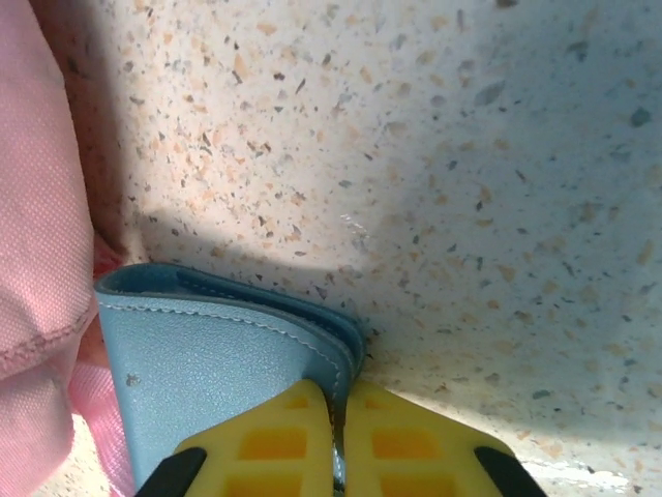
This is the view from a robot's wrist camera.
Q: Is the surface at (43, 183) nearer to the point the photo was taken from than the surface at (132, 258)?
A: yes
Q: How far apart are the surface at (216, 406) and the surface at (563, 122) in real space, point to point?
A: Somewhere around 9.8 cm.
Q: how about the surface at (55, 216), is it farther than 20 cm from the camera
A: no
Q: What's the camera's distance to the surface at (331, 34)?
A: Somewhere near 7.0 cm.
